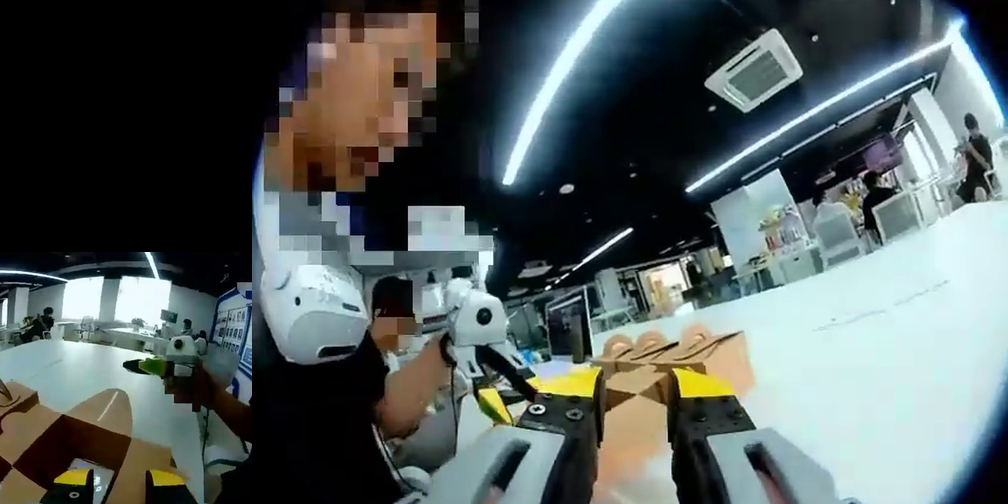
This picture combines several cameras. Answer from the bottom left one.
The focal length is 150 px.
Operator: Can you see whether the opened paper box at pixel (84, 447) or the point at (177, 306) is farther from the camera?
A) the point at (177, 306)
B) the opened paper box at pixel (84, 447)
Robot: A
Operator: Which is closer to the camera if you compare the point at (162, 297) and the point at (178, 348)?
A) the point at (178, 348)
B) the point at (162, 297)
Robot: A
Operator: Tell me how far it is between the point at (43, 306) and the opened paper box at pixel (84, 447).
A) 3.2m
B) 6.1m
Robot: B
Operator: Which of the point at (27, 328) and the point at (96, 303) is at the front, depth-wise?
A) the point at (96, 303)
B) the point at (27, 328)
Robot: B
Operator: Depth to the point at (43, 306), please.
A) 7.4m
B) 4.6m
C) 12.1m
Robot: B
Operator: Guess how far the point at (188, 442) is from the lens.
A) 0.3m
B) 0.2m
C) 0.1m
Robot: A
